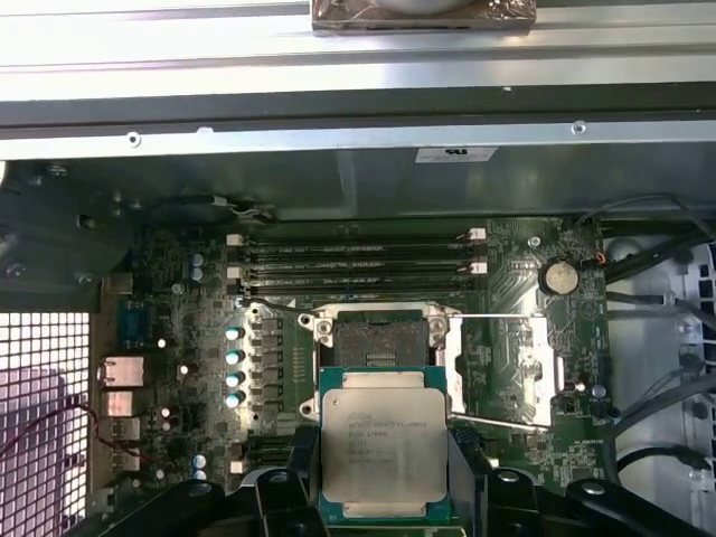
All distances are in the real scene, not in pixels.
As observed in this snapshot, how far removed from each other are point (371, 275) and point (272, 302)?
6.5 centimetres

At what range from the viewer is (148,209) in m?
0.235

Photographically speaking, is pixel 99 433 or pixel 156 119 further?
pixel 99 433

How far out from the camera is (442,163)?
0.186 meters

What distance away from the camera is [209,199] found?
9.37 inches

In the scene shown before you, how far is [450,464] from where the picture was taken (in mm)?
144

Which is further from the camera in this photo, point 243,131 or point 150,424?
point 150,424

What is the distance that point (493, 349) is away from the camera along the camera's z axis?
27.7 cm

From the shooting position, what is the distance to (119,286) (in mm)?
260

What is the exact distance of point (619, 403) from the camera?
28.6cm

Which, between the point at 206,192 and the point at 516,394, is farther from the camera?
the point at 516,394

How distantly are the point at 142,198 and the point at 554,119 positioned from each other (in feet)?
0.638

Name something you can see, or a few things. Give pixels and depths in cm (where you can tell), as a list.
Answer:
- cpu [383,448]: 15.1 cm
- cover [536,380]

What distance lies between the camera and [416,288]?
27.9cm

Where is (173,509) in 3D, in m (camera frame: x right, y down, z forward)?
(-0.040, 0.053, 0.098)

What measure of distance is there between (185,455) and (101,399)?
61 mm

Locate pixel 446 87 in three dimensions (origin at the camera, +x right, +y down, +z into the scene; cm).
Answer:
(2.8, -5.7, 13.6)

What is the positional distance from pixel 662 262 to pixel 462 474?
0.835 ft
